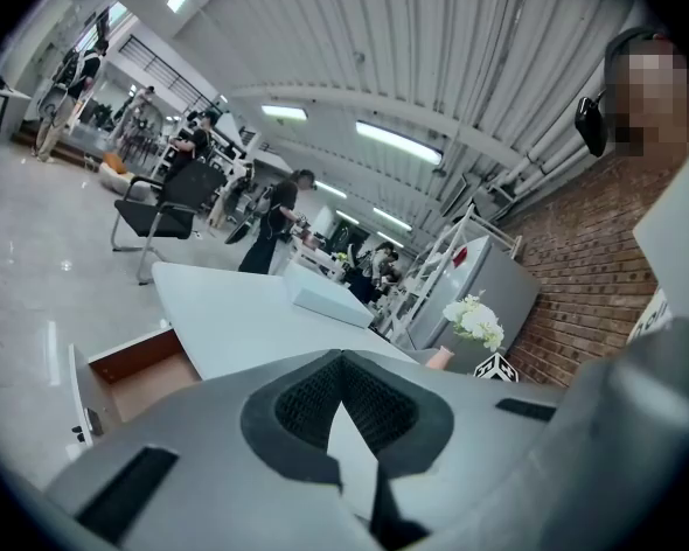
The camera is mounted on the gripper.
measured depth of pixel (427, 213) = 3.77 metres
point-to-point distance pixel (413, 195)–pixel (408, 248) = 1.54 metres
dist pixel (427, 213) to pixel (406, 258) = 1.38 metres
